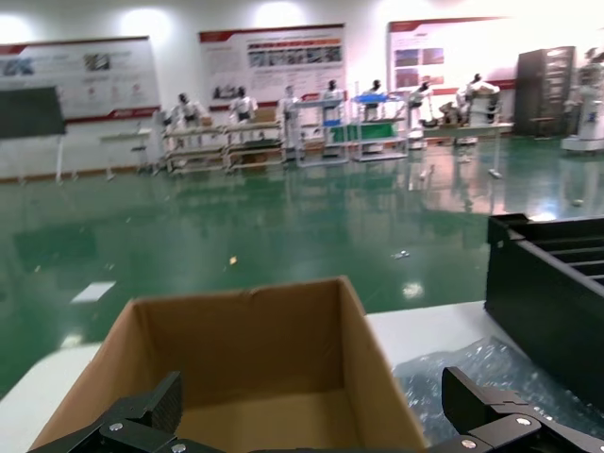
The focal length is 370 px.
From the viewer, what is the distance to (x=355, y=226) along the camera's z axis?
11.060 ft

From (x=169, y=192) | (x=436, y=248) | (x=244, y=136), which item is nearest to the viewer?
(x=436, y=248)

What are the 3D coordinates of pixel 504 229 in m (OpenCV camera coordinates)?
(0.292, 0.007, 0.525)

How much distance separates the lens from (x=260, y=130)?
255.30 inches

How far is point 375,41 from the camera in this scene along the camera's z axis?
660.0 centimetres

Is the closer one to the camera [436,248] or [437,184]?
[436,248]

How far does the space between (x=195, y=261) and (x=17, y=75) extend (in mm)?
5783

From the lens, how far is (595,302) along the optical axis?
14.51 inches

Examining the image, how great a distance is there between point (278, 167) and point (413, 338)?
5866 mm

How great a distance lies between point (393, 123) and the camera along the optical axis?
6.133 m

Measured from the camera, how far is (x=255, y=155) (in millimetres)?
6452

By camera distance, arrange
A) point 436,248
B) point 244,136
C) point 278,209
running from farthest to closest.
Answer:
point 244,136 → point 278,209 → point 436,248

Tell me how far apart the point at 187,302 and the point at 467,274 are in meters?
2.300

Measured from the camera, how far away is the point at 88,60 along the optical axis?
6.191m

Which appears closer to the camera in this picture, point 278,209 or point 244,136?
point 278,209

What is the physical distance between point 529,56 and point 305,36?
382.6 cm

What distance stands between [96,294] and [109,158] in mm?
4969

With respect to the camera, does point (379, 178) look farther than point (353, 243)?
Yes

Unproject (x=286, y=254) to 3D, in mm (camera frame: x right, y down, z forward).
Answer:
(-102, 232, 2920)

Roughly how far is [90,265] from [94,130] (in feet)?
14.741

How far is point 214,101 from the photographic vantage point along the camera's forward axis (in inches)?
265.58

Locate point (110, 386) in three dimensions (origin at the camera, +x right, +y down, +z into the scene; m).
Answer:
(-0.177, 0.152, 0.344)

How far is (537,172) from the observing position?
15.321 ft
